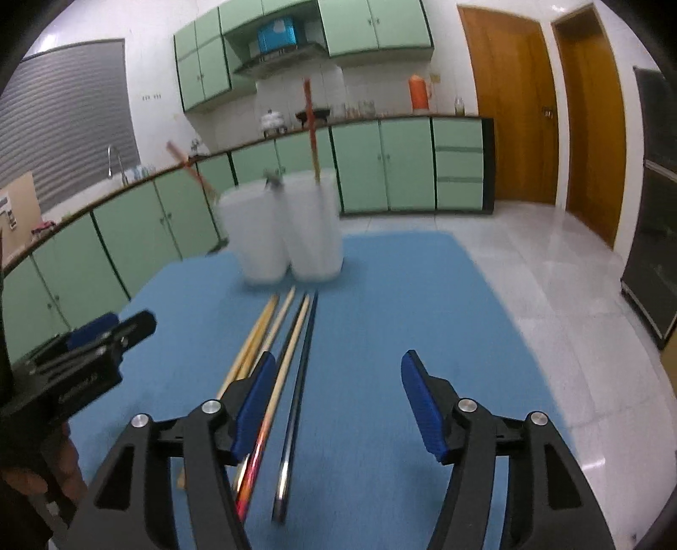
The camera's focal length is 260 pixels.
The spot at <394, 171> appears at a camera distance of 1.75 m.
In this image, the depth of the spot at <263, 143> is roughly 1.85 m.
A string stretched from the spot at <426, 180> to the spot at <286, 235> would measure 1.75 m.
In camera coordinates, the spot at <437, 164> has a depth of 1.63 m.
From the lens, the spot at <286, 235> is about 0.31 m away.
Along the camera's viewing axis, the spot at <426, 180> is 1.73 m out.
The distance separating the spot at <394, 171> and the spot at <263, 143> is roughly 1.09 m.
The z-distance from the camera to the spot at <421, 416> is 0.08 m.
